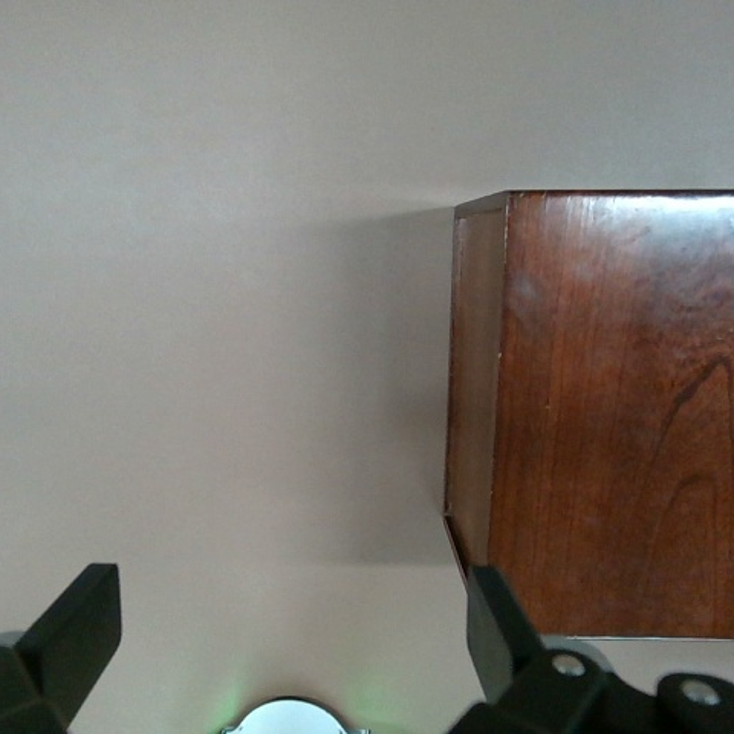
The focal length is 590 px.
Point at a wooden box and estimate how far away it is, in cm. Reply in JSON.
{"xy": [632, 413], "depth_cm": 42.8}
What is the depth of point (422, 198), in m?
0.60
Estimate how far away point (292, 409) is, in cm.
65.8
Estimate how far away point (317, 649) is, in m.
0.72
